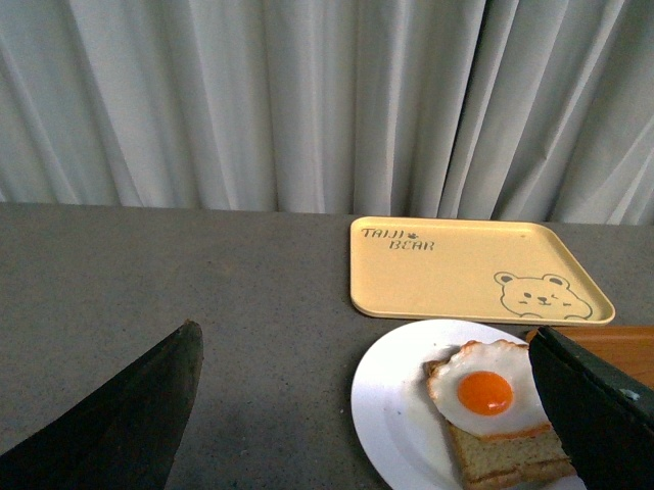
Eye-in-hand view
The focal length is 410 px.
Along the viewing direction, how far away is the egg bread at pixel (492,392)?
13 in
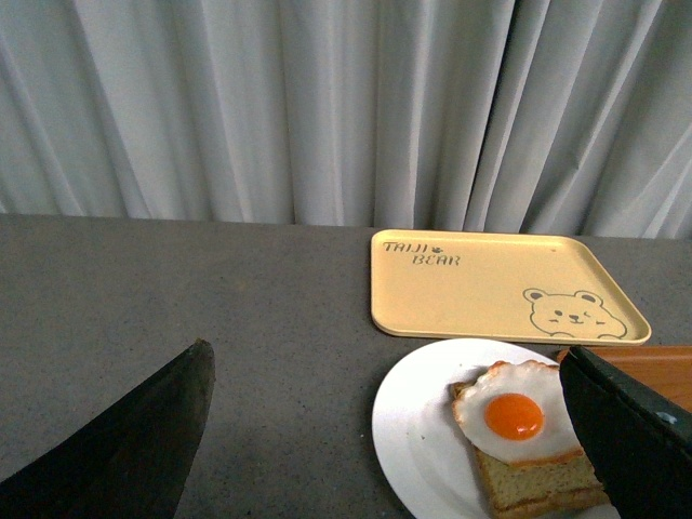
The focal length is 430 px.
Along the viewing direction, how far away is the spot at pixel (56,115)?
24 in
